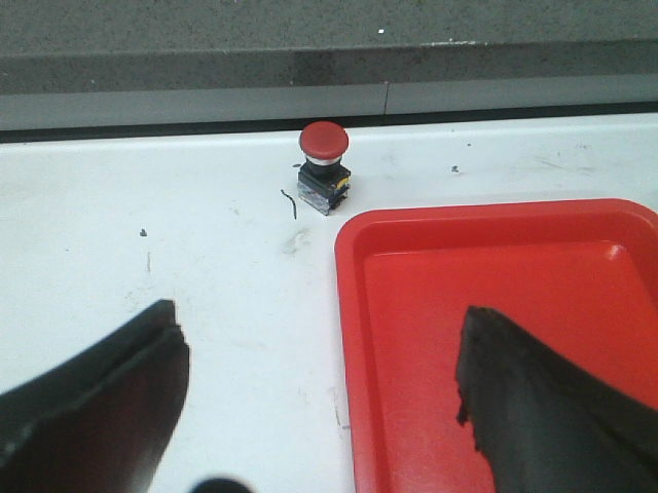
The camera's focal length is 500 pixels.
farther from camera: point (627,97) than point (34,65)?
Yes.
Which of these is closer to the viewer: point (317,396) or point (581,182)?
point (317,396)
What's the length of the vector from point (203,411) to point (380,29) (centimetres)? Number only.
33.1
